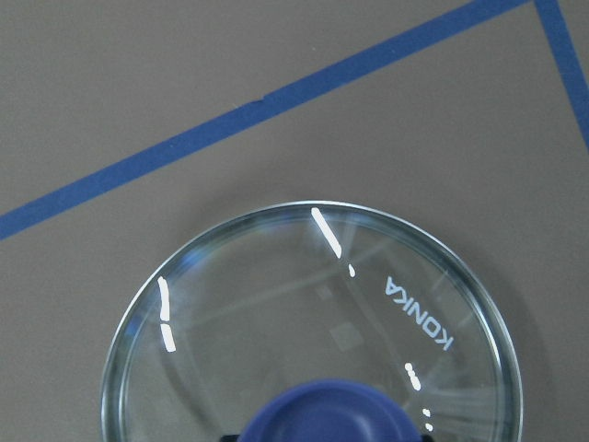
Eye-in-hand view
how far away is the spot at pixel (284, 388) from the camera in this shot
It's 20.4 cm away.
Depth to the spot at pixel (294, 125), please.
The spot at pixel (294, 125) sits about 19.5 cm away.
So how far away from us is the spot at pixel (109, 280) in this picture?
It's roughly 20.2 cm from the lens.
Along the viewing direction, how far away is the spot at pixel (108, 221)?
19.8 cm.
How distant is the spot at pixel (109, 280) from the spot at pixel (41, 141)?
That's roughly 7.0 cm.
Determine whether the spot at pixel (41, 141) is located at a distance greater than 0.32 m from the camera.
nope
